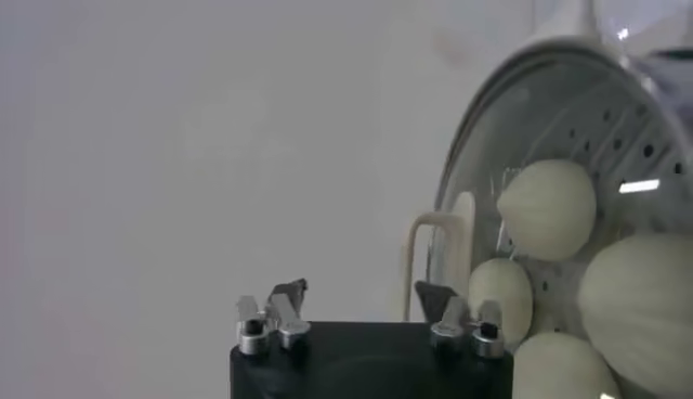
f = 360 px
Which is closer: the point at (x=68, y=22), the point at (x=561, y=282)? the point at (x=561, y=282)
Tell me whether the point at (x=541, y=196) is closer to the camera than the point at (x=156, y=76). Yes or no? yes
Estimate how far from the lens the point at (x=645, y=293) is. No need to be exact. around 173 mm
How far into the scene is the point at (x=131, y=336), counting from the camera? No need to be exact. around 532 mm
